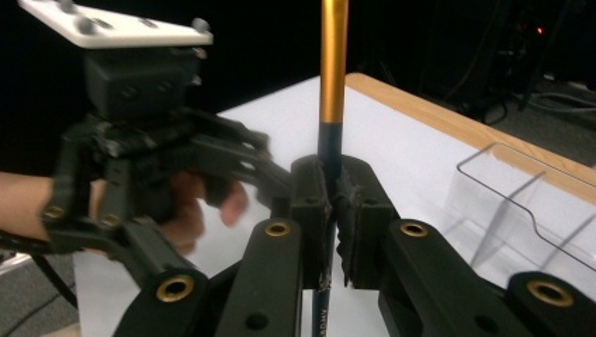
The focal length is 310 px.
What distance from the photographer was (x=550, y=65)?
1755 millimetres

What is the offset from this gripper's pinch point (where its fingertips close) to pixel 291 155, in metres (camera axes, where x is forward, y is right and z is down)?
(0.338, -0.017, -0.026)

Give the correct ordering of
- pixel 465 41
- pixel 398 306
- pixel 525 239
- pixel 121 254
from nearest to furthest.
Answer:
1. pixel 398 306
2. pixel 121 254
3. pixel 525 239
4. pixel 465 41

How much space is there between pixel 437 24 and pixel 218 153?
154.5cm

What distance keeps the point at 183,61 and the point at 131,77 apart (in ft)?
0.101

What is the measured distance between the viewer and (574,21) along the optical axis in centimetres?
159.8

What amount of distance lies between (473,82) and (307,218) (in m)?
1.689

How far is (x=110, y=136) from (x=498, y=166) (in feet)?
0.976

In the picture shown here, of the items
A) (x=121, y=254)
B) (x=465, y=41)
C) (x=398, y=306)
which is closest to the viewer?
(x=398, y=306)

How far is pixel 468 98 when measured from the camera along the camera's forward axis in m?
1.526

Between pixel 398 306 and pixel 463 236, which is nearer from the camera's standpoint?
pixel 398 306

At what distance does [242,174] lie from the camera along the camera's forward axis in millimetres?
170

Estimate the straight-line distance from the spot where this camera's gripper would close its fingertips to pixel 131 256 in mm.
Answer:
76

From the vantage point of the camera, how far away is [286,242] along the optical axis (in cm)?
6.6

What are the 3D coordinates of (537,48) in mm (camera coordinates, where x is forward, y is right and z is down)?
(1543, 1222, -610)

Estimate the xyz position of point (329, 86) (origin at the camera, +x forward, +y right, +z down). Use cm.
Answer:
(8.0, 0.8, -2.2)

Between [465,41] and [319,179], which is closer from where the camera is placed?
[319,179]

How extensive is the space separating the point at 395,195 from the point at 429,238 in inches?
12.44

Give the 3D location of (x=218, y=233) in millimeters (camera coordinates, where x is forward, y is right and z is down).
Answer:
(347, -90, 75)

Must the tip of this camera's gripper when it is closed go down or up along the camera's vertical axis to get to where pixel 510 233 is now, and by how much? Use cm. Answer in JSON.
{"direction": "down", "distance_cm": 4.4}

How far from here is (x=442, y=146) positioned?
0.437 m

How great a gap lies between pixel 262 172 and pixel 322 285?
0.088 metres

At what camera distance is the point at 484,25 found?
1309 millimetres

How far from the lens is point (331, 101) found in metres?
0.082

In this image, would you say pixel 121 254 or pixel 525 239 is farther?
pixel 525 239

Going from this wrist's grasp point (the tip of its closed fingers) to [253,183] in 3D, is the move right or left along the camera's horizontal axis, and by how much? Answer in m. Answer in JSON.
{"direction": "left", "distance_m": 0.033}

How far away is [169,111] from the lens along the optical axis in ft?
0.601
